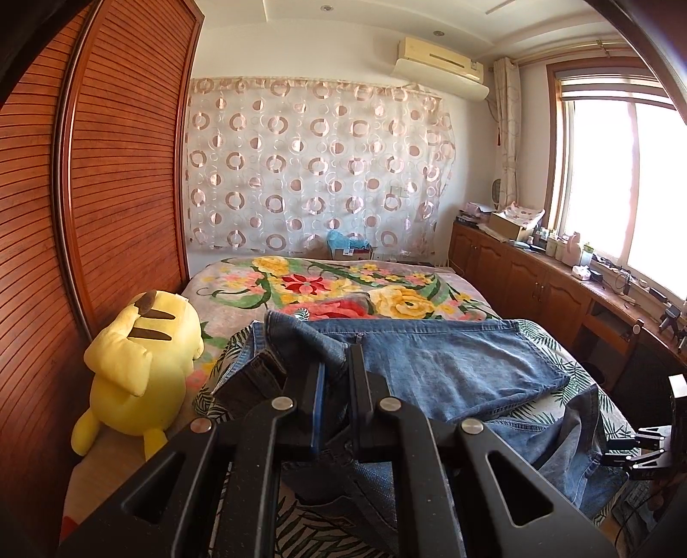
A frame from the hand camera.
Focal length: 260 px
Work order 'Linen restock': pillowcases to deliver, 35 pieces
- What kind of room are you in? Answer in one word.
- Bedroom
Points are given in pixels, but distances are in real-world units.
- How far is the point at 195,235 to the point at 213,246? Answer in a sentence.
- I get 0.18 m.
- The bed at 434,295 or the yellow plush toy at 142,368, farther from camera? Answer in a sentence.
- It's the bed.
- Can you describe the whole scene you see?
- Denim clothing lies on patterned bedding in front of my gripper, with a yellow plush toy to the left beside reddish-brown slatted wooden doors. A curtain with a ring pattern covers part of the far wall. On the right, a long wooden cabinet topped with assorted items runs beneath a bright window.
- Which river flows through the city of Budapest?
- The Danube
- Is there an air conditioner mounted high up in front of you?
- Yes, there is an air conditioner mounted high on the wall.
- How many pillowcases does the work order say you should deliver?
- The work order says to deliver 35 pillowcases.
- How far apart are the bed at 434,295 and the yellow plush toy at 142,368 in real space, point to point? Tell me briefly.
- 1.19 m
